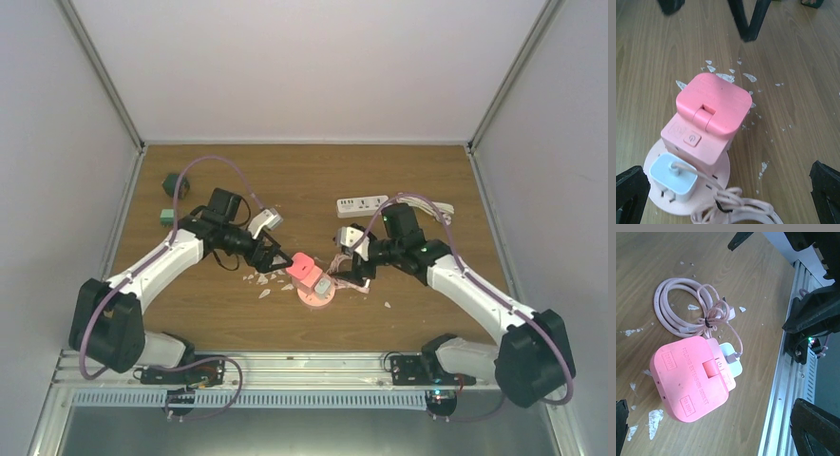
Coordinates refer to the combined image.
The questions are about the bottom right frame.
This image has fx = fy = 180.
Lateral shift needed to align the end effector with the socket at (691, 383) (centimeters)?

Left 1.3 centimeters.

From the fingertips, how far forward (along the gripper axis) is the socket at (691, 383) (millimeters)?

50 millimeters.

